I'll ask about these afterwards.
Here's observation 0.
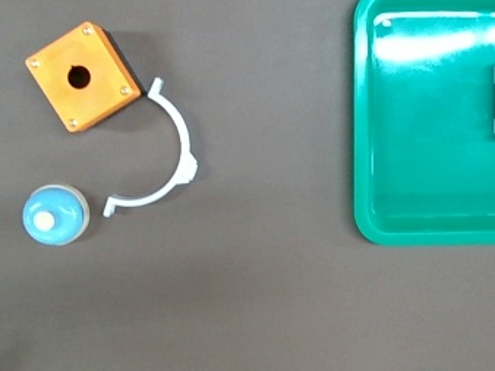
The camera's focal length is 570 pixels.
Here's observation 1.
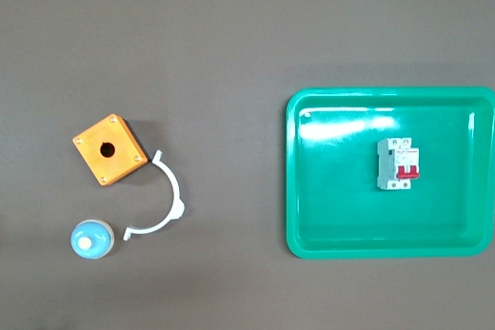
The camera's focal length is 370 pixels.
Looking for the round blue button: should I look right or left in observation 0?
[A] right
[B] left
[B] left
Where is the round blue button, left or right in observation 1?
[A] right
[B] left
[B] left
